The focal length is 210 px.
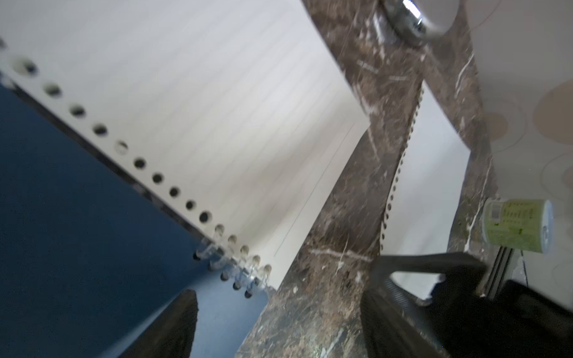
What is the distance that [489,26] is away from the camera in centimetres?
36.5

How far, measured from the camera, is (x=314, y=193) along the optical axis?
16.0 cm

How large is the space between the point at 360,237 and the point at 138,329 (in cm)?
16.4

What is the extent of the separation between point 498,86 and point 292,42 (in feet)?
1.46

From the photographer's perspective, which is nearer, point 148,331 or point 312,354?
point 148,331

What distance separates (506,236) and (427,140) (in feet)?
0.74

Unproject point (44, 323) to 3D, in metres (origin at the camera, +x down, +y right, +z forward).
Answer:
(0.054, -0.097, 0.080)

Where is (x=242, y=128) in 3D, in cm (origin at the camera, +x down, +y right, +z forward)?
(-2.8, -2.7, 12.8)

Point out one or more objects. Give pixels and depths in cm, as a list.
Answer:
- green can (515, 225): 32.5 cm
- blue cover (74, 221): 8.5 cm

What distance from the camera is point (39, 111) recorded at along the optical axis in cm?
8.0

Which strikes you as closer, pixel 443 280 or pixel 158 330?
pixel 158 330

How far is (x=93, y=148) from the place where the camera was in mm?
89

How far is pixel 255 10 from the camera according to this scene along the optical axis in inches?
5.26

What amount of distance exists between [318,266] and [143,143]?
137 millimetres

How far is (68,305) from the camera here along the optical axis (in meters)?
0.08

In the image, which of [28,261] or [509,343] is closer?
[28,261]

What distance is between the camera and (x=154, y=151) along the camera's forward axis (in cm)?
10.2

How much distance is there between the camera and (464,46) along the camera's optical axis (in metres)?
0.32
